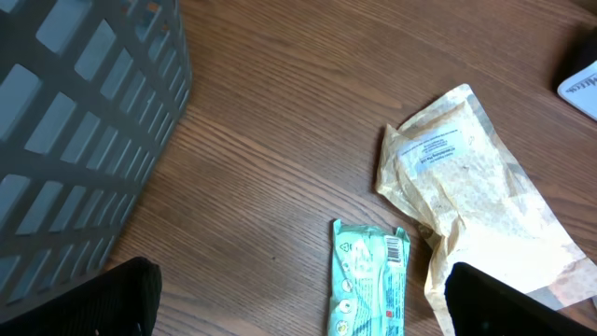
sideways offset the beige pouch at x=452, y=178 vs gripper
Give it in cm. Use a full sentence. The lateral move that lines the hand up with the beige pouch at x=452, y=178 is 14.7 centimetres right.
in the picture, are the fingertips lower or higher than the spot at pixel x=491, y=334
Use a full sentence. The fingertips are higher in the picture.
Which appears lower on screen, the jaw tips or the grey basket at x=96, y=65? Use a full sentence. In the image, the jaw tips appear lower than the grey basket at x=96, y=65.
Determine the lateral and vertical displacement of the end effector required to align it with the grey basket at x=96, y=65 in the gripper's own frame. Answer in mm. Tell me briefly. The gripper should go 94 millimetres left and 54 millimetres up.
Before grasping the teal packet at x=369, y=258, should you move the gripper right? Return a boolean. True
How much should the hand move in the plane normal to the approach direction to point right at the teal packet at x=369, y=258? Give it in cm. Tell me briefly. Shift 6.8 centimetres right and 13.4 centimetres down.
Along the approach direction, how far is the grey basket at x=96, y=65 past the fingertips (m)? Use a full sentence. Along where the gripper points, the separation between its tips and the grey basket at x=96, y=65 is 0.076 metres.
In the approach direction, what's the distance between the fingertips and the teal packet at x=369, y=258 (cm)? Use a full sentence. Measured along the approach axis, the fingertips are short of the teal packet at x=369, y=258 by 15.5 centimetres.
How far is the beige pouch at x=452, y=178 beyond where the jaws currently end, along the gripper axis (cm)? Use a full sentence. Looking down the gripper's axis, the fingertips are behind the beige pouch at x=452, y=178 by 18.6 centimetres.
